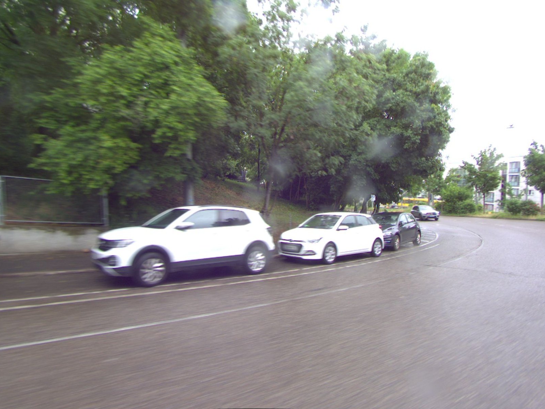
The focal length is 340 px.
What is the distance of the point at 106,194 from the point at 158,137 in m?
3.18

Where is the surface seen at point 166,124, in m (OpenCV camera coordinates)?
(-2.54, -1.84, 7.88)

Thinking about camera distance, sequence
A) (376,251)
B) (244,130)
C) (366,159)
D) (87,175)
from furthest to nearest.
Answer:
(366,159) → (244,130) → (376,251) → (87,175)

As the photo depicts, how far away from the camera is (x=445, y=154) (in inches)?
927

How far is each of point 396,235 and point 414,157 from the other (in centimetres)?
671

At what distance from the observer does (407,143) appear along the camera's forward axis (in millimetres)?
17530

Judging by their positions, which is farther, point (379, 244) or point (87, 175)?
point (379, 244)

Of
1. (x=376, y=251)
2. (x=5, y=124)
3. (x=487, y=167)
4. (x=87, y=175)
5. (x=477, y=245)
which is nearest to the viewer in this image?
(x=87, y=175)

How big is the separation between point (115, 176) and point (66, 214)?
2.52m

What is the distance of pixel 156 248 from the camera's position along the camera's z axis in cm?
652

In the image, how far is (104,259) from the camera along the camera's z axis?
6104 mm

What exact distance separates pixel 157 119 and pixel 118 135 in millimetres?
1049

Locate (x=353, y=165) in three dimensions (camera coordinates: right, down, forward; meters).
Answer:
(4.45, -2.08, 18.68)

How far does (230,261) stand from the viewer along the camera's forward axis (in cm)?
745

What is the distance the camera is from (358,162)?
18.4 metres

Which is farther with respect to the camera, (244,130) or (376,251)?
(244,130)

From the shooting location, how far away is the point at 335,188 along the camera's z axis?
782 inches

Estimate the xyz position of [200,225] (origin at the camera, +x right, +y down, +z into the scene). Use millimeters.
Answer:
(-1541, 434, 7105)

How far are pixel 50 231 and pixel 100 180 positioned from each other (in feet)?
6.29

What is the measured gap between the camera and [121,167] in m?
8.67

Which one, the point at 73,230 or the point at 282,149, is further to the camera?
the point at 282,149

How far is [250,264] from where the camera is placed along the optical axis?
26.4 ft

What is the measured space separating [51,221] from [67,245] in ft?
3.22
